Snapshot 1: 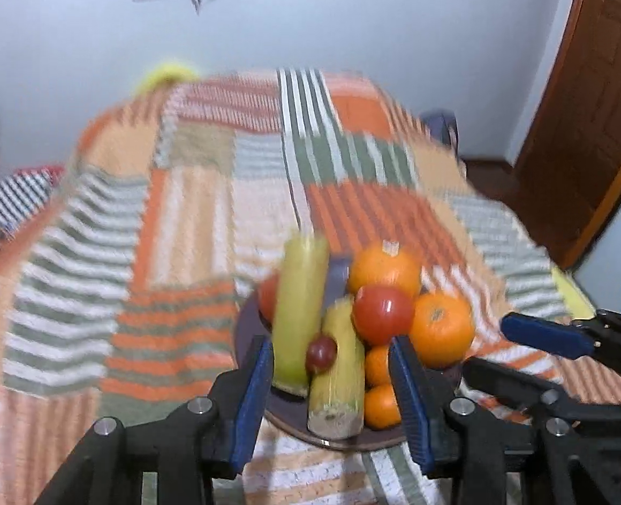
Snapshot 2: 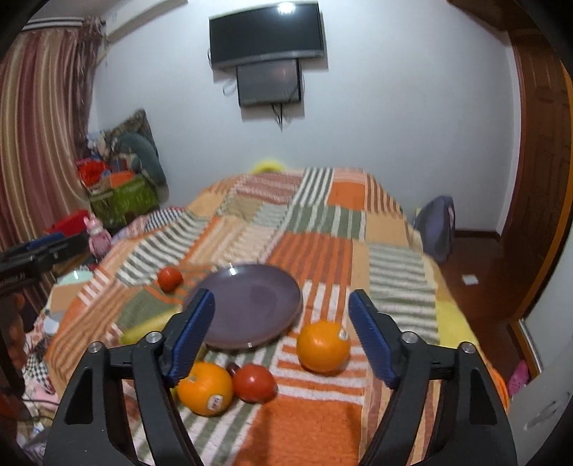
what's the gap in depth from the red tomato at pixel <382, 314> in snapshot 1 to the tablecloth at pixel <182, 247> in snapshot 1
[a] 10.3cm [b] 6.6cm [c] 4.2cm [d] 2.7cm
a

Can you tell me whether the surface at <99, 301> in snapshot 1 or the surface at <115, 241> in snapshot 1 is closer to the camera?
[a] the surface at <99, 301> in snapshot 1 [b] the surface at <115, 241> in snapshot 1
a

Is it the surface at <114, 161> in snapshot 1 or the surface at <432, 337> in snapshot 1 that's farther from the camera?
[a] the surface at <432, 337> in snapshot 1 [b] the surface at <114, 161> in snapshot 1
b

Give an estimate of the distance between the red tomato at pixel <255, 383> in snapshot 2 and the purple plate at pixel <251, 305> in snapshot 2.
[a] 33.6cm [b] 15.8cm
b

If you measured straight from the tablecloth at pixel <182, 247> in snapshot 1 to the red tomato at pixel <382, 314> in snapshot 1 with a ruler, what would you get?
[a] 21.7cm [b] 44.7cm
a

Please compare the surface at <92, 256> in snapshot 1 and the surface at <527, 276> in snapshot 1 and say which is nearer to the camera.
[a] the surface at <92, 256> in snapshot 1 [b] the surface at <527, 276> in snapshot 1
a

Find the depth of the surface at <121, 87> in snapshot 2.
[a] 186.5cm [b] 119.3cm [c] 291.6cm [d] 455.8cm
b

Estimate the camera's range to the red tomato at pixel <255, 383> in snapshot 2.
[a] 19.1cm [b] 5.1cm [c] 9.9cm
a

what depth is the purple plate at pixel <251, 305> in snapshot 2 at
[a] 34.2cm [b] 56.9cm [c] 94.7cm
a

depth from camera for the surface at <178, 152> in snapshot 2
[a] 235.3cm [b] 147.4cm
b

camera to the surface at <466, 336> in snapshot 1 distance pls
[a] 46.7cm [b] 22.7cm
b

